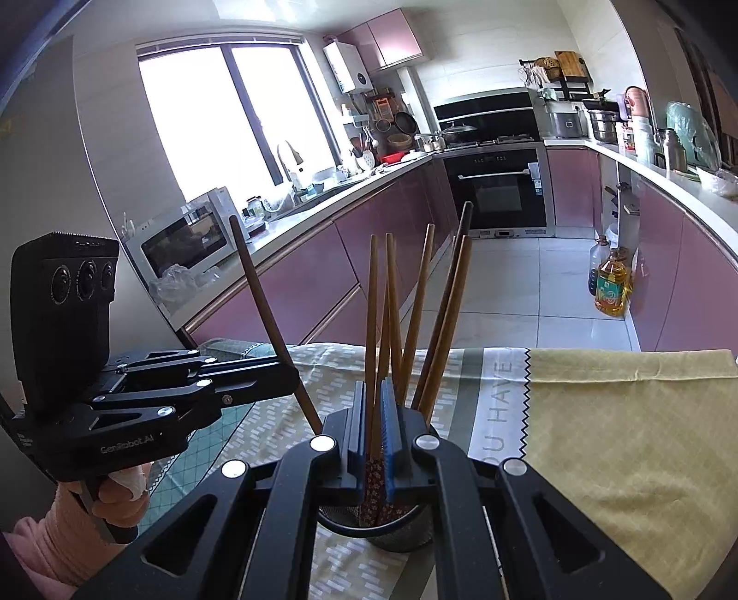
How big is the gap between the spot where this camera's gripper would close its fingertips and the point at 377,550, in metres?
0.16

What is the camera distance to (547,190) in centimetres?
163.9

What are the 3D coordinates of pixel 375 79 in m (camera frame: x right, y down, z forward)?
(0.052, -2.314, 2.008)

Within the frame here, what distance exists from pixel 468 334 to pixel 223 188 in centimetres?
130.3

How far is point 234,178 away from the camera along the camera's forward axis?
1362 millimetres

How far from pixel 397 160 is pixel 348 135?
0.46m

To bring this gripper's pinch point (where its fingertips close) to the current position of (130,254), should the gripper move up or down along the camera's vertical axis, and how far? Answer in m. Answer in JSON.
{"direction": "up", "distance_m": 0.234}

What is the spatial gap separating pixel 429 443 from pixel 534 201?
89.72 inches

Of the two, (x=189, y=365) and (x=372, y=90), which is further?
(x=372, y=90)

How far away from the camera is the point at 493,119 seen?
5.783 ft

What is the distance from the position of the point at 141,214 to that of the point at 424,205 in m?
1.74

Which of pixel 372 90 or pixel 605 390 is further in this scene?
pixel 372 90

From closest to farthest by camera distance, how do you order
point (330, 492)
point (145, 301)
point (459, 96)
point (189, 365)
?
1. point (330, 492)
2. point (189, 365)
3. point (145, 301)
4. point (459, 96)

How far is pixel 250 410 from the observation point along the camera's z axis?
0.36 meters

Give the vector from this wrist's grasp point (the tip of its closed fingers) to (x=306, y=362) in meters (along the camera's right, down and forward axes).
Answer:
(-0.091, 0.024, 0.257)

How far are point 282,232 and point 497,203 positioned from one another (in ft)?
5.84

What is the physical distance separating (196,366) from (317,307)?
0.92 m

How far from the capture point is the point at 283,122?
5.246 feet

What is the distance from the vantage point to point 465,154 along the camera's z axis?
1796mm

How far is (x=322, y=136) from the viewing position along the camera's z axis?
194.3 centimetres

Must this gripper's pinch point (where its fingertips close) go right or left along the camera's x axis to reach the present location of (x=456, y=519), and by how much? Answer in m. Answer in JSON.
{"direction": "right", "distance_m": 0.018}

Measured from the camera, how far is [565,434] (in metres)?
0.19

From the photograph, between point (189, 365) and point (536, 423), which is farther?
point (536, 423)

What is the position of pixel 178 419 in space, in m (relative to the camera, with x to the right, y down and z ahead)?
(-0.076, 0.039, 0.088)

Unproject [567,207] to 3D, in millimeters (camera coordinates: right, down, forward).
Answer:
(1489, -848, 1633)

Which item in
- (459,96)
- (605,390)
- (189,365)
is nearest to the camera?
(189,365)

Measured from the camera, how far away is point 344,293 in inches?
46.51
